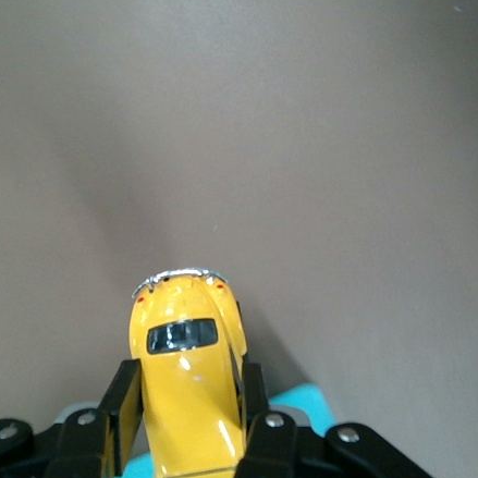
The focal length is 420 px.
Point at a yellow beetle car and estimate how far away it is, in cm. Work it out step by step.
Location: (186, 329)
Edge pixels: (142, 390), (239, 374)
Apparent size = √((239 - 142)² + (390 - 374)²) = 98 px
Actual size ≈ 3.5 cm
Depth = focal length · actual size / apparent size = 420 · 3.5 / 98 = 15.0 cm
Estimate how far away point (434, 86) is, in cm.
31.2
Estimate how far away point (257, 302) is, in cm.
33.1
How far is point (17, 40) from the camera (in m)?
0.33
